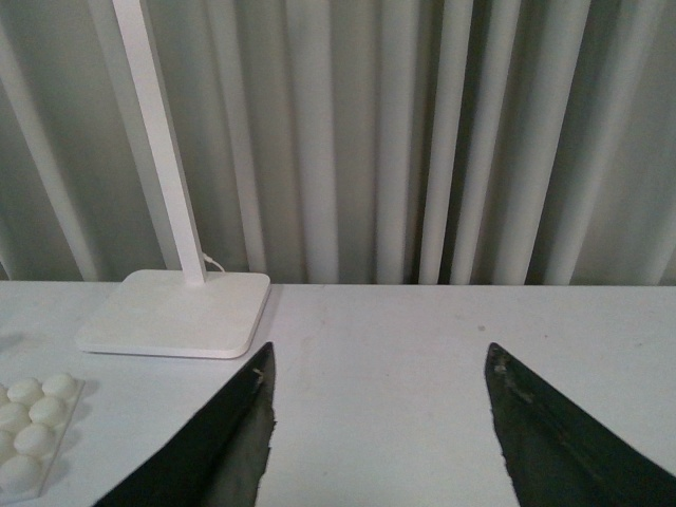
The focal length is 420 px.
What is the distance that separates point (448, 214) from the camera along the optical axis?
1.963ft

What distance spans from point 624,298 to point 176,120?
2.137ft

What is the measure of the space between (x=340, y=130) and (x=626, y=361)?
17.16 inches

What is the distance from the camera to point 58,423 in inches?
15.40

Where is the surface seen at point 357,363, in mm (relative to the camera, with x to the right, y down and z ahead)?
(21, 118, 471)

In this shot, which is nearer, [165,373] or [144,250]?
[165,373]

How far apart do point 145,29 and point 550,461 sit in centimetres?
47.3

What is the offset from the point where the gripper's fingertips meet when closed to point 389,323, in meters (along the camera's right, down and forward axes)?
(0.056, 0.060, 0.431)

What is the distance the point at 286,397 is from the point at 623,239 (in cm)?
51.7

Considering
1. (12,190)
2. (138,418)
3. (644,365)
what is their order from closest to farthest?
(138,418), (644,365), (12,190)

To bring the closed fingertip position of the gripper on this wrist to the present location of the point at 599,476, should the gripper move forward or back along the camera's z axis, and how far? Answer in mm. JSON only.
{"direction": "back", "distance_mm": 35}

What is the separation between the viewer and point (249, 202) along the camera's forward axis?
59.6 centimetres

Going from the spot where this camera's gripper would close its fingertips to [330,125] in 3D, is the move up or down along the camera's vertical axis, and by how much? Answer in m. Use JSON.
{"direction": "up", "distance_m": 0.191}

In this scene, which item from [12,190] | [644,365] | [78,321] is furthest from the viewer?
[12,190]

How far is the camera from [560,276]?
23.20 inches

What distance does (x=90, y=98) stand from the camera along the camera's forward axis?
549mm

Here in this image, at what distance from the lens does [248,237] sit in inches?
24.67

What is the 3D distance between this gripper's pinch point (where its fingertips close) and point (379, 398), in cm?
35.0

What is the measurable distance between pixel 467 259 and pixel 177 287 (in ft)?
1.34

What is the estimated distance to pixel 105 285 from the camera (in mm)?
615

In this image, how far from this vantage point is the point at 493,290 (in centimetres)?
58.9

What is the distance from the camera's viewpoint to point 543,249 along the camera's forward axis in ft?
1.95

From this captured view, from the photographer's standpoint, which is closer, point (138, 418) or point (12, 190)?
point (138, 418)

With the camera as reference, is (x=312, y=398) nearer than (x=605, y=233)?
Yes

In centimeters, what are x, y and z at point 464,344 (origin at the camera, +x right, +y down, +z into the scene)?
(14.9, 10.2, 49.7)

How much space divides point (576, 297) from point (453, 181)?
0.23 meters

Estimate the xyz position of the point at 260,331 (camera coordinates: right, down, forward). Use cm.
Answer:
(-9.7, 9.0, 52.3)
